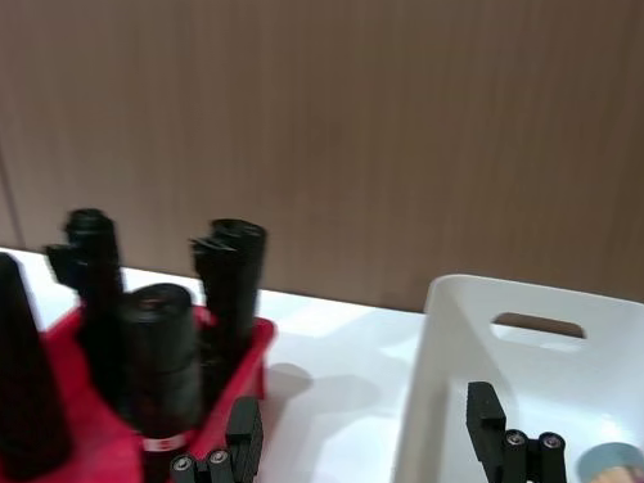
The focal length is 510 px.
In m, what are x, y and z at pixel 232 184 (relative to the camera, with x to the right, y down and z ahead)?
(-0.102, -0.065, 0.588)

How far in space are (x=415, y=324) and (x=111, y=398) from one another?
354 mm

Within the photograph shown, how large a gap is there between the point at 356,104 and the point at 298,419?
30.8cm

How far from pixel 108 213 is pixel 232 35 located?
280 mm

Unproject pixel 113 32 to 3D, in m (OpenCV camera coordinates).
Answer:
(-0.220, -0.221, 0.548)

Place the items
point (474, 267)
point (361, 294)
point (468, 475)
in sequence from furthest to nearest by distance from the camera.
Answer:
point (361, 294), point (474, 267), point (468, 475)

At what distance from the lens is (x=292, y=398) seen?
0.462 m

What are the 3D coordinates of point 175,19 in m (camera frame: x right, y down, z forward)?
(-0.149, -0.226, 0.525)

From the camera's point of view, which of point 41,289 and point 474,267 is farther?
point 41,289

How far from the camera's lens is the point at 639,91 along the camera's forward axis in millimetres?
444

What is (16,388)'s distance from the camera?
34.2cm

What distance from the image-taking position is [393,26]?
0.475m

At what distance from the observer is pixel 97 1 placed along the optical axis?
1.767 ft

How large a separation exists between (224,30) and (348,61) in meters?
0.131

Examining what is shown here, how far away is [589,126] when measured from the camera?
1.534 feet

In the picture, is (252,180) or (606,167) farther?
(252,180)

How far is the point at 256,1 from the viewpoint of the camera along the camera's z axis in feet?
1.632

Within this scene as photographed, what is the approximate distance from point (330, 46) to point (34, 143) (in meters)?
0.388

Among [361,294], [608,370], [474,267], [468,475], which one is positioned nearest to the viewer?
[468,475]

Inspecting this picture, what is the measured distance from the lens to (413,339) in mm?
550

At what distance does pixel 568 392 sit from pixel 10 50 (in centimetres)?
68.7

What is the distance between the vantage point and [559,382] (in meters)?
0.443

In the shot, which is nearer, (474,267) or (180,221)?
(474,267)
